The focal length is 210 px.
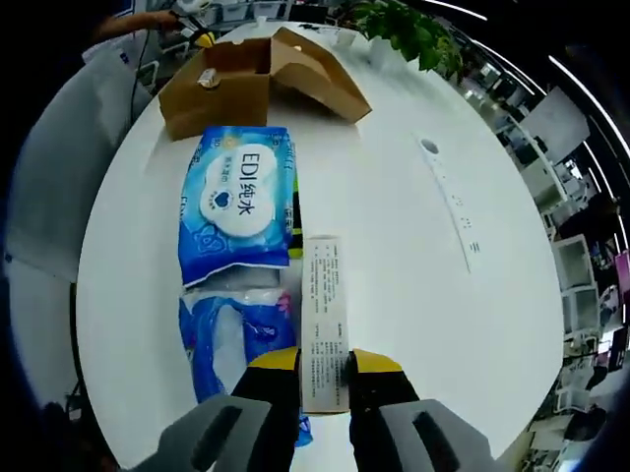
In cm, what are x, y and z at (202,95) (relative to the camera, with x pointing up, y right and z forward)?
(19.7, -15.4, 17.2)

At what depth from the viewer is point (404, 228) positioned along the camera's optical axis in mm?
245

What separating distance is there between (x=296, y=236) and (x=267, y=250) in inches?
1.81

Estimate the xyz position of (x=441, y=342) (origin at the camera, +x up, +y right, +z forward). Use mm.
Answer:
(-109, 140, 205)

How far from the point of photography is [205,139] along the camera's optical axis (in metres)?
0.18

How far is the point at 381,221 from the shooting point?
24.1cm

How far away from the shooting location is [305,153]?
253mm

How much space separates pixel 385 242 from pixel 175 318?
238 millimetres

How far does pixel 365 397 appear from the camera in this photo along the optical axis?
6.7 centimetres

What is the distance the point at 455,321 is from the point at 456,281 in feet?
0.17

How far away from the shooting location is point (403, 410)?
53 millimetres

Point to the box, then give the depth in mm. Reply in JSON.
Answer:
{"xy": [245, 84], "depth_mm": 180}

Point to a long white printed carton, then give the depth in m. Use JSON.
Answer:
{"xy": [323, 319], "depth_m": 0.117}

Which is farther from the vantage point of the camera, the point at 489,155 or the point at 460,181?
the point at 489,155

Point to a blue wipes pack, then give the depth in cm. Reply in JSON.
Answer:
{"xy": [239, 210], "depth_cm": 17.1}

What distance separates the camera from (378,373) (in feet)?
0.27

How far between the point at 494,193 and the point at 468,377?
0.41 metres

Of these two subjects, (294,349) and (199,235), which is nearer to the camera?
(294,349)

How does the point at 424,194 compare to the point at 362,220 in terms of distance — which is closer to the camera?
the point at 362,220

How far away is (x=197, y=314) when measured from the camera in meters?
0.12
